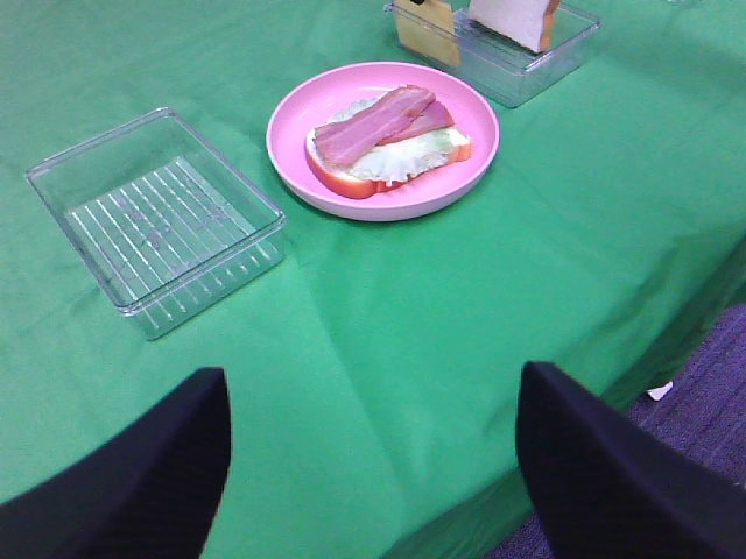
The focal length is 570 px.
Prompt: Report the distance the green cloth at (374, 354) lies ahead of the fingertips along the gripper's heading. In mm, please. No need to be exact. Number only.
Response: 253

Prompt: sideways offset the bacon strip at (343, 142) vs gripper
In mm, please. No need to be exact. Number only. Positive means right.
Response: -19

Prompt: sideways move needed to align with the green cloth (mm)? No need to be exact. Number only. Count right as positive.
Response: +6

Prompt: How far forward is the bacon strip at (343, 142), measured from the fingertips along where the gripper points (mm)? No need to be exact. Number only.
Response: 413

